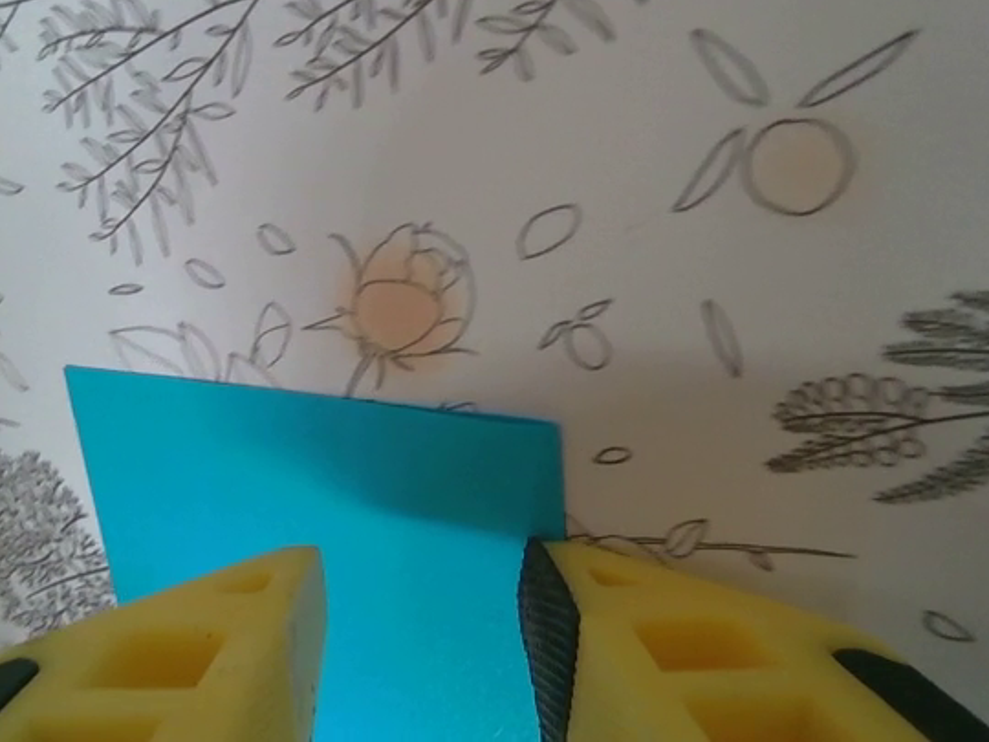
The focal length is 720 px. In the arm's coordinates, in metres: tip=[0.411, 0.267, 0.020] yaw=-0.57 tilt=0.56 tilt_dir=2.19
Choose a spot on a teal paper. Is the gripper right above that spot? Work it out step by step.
Teal paper: at (420, 502)
Where the gripper would land: (453, 551)
Error right in the picture ≈ -0.005 m
Error up in the picture ≈ 0.006 m
Picture right, in the arm's axes = (cos(yaw), sin(yaw)) = (cos(-0.57), sin(-0.57)) = (0.842, -0.540)
Picture up, in the arm's axes = (-sin(yaw), cos(yaw)) = (0.540, 0.842)
Move = error right × picture right + error up × picture up = -0.005 × (0.842, -0.540) + 0.006 × (0.540, 0.842) = (-0.001, 0.008) m
Goal = tip + move = (0.411, 0.267) + (-0.001, 0.008) = (0.410, 0.275) m
Distance to move = √((-0.001)² + 0.008²) = 0.008 m
Lined up (within 0.02 m)? 0.008 < 0.02, so yes
